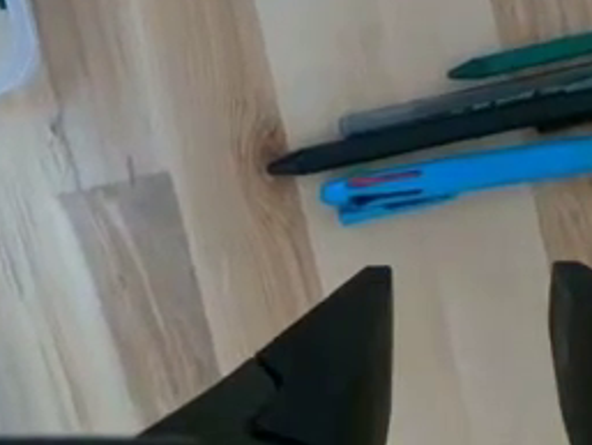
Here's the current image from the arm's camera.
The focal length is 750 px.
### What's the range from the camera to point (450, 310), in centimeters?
Close to 29 cm.

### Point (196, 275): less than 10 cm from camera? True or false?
False.

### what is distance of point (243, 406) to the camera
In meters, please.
Somewhere near 0.07 m.

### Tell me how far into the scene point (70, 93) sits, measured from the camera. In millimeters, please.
Its depth is about 279 mm.

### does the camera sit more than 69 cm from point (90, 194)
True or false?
False.

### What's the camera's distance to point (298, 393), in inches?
It's about 3 in away.

